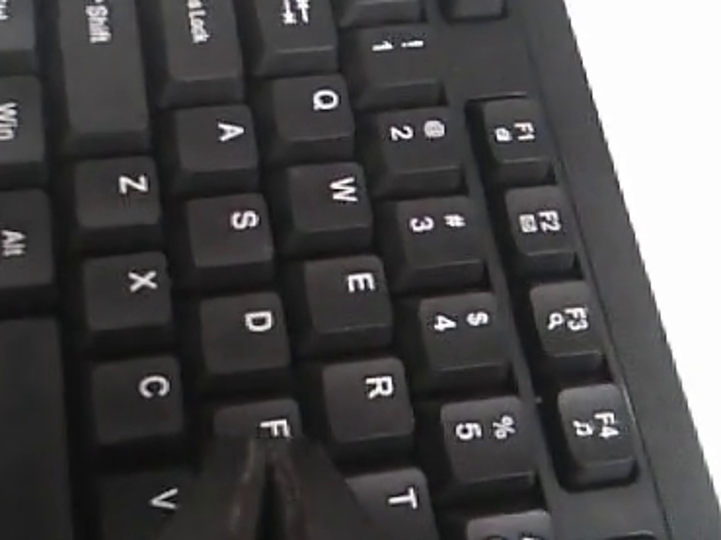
| the keyboard at pixel (x=22, y=156) ↔ the spot at (x=267, y=363) distance | 2.3 inches |
| the spot at (x=336, y=123) depth | 7.1 inches |
| the spot at (x=628, y=174) z distance from camera | 8.5 inches |
| camera depth of the keyboard at pixel (x=22, y=156) | 6.5 inches |
| more distant of the spot at (x=104, y=308) / the spot at (x=669, y=84) | The spot at (x=669, y=84) |
| camera range to the spot at (x=562, y=61) | 7.9 inches |
| the spot at (x=267, y=363) range from camera | 6.3 inches |
| the spot at (x=240, y=427) z-depth | 6.1 inches |
